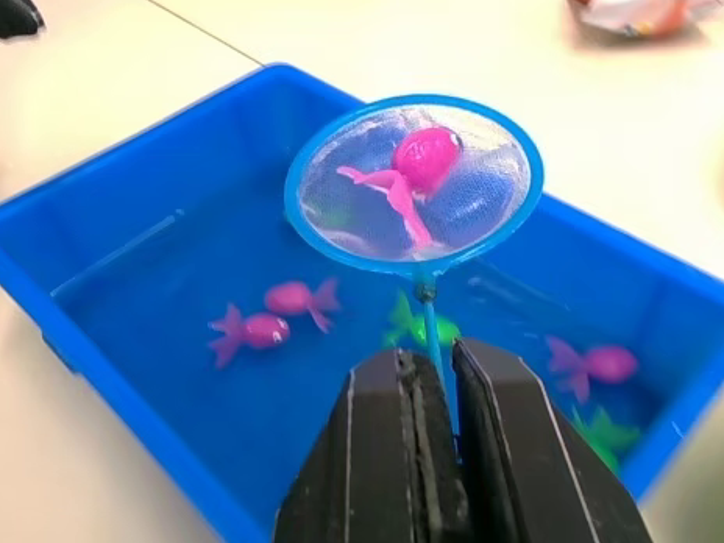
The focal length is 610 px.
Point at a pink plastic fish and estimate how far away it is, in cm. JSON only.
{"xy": [609, 364], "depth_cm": 26.4}
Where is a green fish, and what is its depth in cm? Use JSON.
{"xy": [609, 439], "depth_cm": 24.4}
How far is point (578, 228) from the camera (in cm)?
25.3
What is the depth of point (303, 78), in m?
0.341
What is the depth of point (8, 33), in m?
0.247
